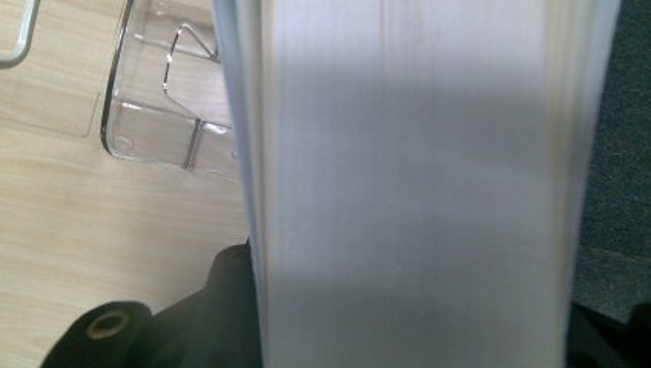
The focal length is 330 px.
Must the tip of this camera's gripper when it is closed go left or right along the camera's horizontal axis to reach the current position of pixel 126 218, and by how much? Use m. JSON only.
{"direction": "left", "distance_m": 0.184}

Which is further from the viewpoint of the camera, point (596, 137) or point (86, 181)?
point (596, 137)

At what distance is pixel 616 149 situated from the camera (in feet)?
3.20

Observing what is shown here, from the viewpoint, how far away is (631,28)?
38.38 inches

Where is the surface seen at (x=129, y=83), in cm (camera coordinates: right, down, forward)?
(-17.3, -8.9, 29.4)

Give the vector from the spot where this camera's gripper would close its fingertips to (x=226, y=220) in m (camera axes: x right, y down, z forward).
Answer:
(-0.096, 0.026, 0.182)

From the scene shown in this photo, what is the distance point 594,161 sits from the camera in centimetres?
97.5

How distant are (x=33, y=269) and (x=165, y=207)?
0.13 m

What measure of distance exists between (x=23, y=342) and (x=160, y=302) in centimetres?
12.3

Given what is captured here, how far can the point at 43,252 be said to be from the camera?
29.1 cm

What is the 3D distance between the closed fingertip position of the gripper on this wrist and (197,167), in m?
0.22

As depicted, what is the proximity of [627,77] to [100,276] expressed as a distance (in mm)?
1342

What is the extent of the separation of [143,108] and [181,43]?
67 mm

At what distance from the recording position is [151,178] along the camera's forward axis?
0.29 meters

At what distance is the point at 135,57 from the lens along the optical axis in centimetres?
29.4

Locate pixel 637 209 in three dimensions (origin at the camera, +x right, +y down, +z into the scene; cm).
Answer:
(91.8, 7.6, 97.2)

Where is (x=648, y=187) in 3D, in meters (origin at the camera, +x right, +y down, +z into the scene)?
(0.949, 0.013, 0.973)

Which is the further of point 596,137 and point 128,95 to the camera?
point 596,137

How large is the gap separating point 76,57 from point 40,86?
4.0 cm

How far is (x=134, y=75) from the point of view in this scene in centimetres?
29.4

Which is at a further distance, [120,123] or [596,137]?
[596,137]

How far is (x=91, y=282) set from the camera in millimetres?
292

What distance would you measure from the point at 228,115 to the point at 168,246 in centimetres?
12.7

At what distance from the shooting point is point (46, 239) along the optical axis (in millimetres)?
291

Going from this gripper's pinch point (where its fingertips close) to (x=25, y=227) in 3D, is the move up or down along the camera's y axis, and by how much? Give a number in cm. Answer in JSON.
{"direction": "down", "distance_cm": 3.2}
